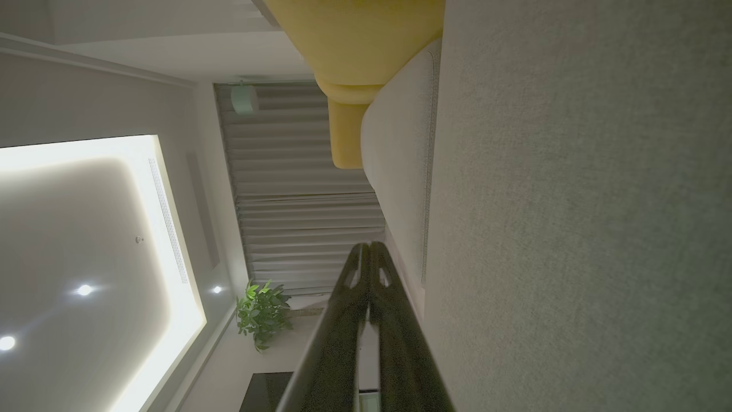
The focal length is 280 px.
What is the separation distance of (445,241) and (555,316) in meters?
0.173

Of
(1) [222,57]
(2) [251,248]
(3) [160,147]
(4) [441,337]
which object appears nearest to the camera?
(4) [441,337]

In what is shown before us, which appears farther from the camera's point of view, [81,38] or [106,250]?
[106,250]

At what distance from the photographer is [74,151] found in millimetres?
1895

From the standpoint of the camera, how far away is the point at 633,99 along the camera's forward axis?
0.108m

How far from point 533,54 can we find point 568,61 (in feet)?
0.108

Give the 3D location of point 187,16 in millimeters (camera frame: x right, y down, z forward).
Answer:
(-980, -1166, 1493)

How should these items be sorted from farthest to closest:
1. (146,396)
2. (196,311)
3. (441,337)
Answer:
(196,311) → (146,396) → (441,337)

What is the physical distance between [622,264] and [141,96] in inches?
138.09

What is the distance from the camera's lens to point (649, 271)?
106mm

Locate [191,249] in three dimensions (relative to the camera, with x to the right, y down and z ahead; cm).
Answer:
(-205.5, 24.5, 329.5)

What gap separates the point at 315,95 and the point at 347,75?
8.343ft

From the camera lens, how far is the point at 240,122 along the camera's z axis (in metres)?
3.512

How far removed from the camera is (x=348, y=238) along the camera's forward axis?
4.097 metres

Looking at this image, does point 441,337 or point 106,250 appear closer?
point 441,337

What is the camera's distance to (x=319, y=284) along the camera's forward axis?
14.246ft

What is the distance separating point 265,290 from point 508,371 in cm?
372.4

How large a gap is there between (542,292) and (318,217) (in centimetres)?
390.0

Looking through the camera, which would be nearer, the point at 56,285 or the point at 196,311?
the point at 56,285

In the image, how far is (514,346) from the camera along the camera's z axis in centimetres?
19.1

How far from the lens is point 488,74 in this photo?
0.217 m

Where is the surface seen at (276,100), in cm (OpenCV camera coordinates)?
(-110.5, -157.5, 345.1)

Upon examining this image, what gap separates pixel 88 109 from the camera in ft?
6.564
